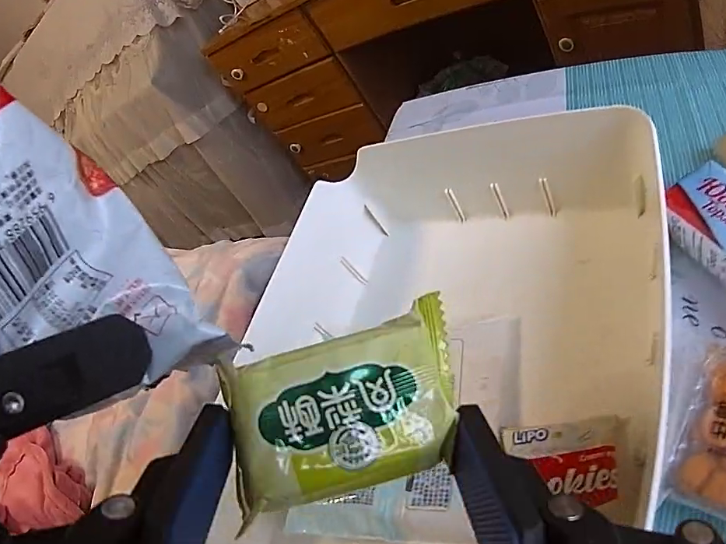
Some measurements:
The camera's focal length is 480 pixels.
the green biscuit packet span across (mm): 37
length of the green biscuit packet (mm): 55
the green biscuit packet z-depth (mm): 110
